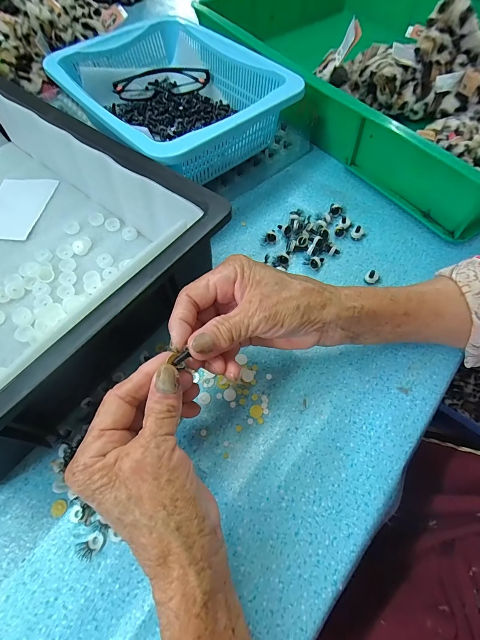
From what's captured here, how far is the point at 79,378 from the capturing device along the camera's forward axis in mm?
277

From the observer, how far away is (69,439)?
0.26 metres

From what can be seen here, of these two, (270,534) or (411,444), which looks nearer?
(270,534)

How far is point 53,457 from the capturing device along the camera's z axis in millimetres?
259

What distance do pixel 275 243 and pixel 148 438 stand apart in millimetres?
261

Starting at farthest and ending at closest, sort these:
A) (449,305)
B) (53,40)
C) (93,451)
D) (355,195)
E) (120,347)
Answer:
1. (53,40)
2. (355,195)
3. (120,347)
4. (449,305)
5. (93,451)

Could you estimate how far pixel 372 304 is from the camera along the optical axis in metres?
0.23

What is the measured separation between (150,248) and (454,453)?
16.69 inches

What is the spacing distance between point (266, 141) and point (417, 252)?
0.756 feet

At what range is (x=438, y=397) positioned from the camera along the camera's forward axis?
275 millimetres

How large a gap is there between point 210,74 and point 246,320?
410mm

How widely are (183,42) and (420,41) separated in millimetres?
312

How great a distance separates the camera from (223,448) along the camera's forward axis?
25.8 cm

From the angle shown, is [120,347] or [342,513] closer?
[342,513]

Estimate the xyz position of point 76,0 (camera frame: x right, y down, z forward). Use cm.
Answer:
(-25.8, -50.4, 49.7)

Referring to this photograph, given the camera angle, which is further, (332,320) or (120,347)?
(120,347)

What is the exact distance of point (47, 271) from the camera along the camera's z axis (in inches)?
13.16

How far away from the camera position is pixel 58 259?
0.34 metres

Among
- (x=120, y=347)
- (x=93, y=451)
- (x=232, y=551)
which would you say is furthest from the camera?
(x=120, y=347)

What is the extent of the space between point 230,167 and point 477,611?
54.0 cm

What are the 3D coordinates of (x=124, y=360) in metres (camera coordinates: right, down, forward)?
(-0.109, 0.038, 0.297)

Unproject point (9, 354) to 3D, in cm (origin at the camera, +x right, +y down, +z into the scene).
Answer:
(-21.4, 3.2, 29.2)

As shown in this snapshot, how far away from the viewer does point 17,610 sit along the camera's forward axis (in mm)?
215
